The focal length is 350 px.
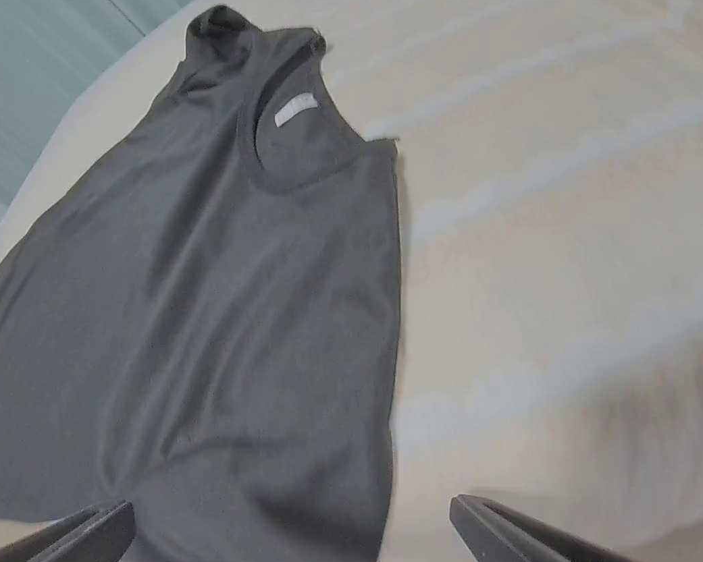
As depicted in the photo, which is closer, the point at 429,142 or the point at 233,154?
the point at 429,142

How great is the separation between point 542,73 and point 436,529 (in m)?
0.222

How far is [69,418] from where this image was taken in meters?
0.170

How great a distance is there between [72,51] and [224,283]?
1.906 meters

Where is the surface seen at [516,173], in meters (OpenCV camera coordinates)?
(0.072, -0.047, 0.148)

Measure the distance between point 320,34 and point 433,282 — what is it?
0.248 metres

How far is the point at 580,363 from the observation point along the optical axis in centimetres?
10.3

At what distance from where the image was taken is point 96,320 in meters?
0.208

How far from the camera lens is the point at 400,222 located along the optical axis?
0.156m

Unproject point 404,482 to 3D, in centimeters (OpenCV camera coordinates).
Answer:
(2.0, 6.6, 10.7)

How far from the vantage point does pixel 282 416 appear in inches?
5.01

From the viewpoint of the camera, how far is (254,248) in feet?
0.590

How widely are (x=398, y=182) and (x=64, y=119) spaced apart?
1468mm

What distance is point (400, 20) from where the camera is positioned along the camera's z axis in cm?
25.6

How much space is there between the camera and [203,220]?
8.16 inches

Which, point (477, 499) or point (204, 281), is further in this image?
point (204, 281)

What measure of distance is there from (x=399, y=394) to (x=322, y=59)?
26.5 cm

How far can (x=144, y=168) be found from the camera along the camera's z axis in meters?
0.295

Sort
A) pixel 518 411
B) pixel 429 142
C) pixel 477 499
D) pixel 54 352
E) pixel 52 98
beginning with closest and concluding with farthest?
pixel 477 499 < pixel 518 411 < pixel 429 142 < pixel 54 352 < pixel 52 98

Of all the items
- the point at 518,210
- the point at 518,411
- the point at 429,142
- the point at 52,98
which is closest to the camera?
the point at 518,411

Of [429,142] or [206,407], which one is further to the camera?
[429,142]

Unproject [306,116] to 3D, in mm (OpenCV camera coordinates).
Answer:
(-26, -109, 223)

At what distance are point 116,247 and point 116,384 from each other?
0.425 ft
